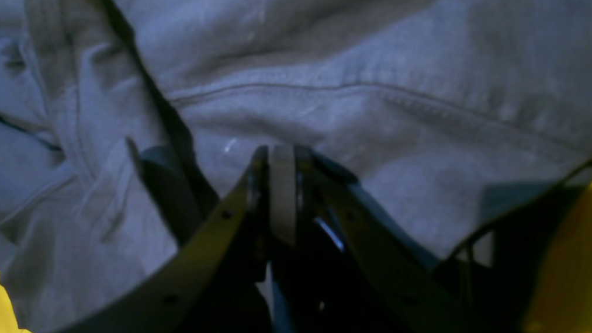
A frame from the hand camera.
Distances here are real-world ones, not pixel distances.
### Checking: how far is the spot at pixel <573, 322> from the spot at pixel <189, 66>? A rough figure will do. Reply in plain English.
Measured in 3D, the distance from the spot at pixel <573, 322> to the spot at pixel <189, 66> is 6 inches.

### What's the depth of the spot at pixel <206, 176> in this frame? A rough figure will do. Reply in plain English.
The depth of the spot at pixel <206, 176> is 5 inches.

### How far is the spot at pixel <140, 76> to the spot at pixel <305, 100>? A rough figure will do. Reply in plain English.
A straight line from the spot at pixel <140, 76> to the spot at pixel <305, 100> would be 3 inches long.

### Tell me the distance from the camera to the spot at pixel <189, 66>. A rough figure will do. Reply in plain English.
The range from the camera to the spot at pixel <189, 66> is 5 inches.

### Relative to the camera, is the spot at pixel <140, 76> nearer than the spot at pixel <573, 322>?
no

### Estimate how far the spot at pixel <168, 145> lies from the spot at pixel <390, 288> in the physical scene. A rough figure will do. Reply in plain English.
The spot at pixel <390, 288> and the spot at pixel <168, 145> are 4 inches apart.

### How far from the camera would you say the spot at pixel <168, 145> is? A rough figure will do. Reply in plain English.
In this image, the depth of the spot at pixel <168, 145> is roughly 5 inches.

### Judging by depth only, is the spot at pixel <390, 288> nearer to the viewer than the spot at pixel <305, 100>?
yes

